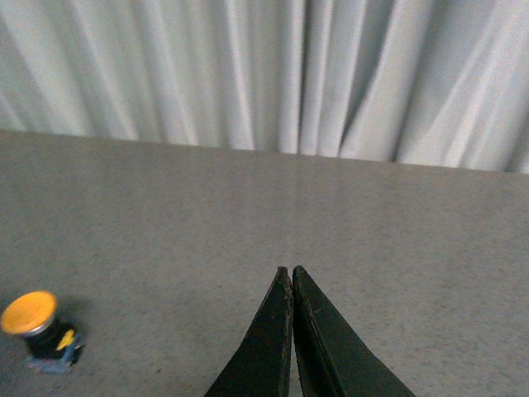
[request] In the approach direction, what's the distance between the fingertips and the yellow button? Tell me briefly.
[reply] The yellow button: 0.111 m.
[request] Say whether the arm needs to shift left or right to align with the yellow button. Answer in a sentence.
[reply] That's left.
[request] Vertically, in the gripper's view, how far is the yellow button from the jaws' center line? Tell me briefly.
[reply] A correction of 0.138 m down.
